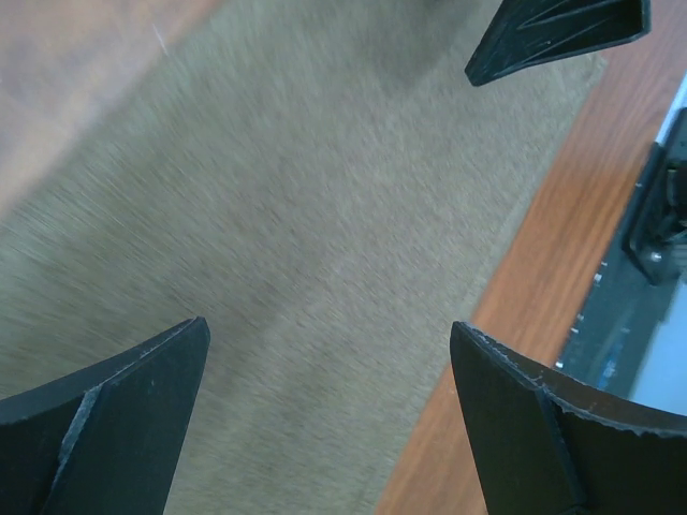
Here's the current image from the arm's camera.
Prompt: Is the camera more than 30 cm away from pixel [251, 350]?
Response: No

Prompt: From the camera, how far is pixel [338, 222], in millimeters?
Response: 238

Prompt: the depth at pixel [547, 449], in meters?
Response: 0.078

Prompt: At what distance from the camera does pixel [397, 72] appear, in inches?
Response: 10.2

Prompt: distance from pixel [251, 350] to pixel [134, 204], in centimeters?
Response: 8.9

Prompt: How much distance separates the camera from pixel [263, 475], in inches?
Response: 8.5

